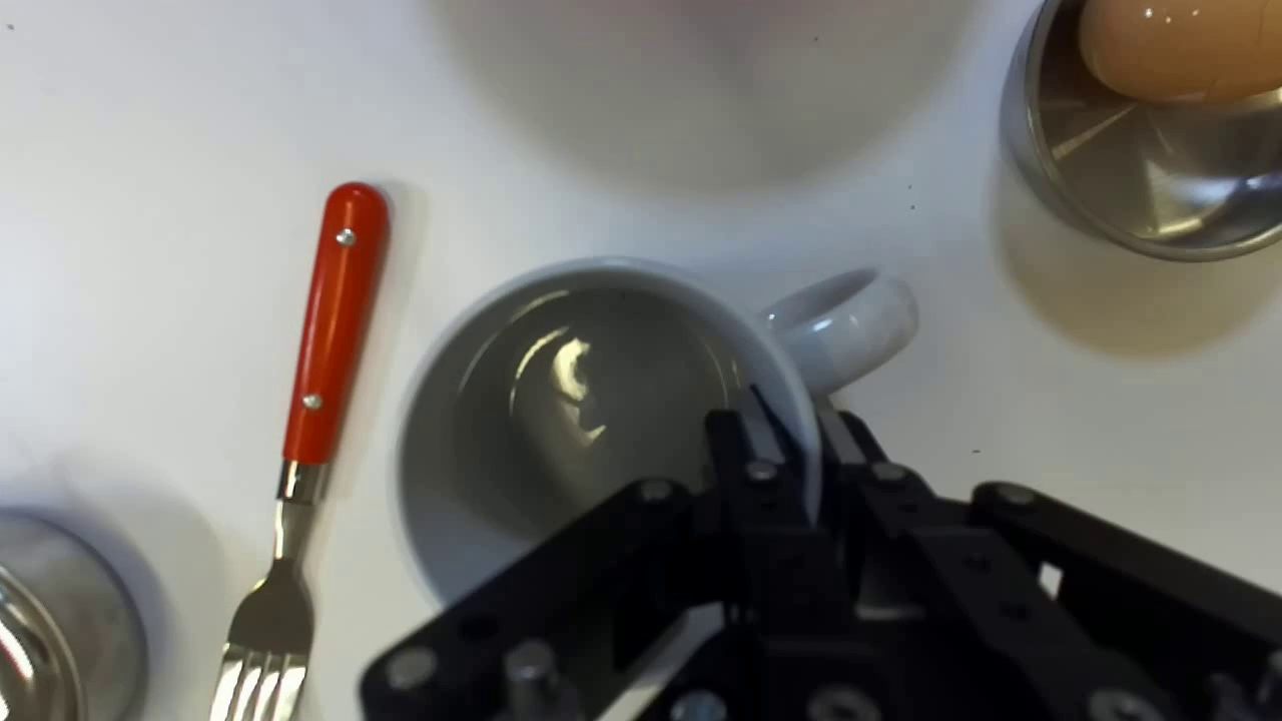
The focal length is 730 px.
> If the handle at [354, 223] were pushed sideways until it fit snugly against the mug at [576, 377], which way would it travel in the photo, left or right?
right
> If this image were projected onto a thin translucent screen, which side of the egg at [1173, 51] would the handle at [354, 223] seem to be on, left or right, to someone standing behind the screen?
right
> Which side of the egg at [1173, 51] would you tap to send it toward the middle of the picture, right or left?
right
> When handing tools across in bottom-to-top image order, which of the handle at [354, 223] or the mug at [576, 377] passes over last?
the handle
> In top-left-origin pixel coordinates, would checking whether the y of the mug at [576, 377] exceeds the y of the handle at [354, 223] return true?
yes
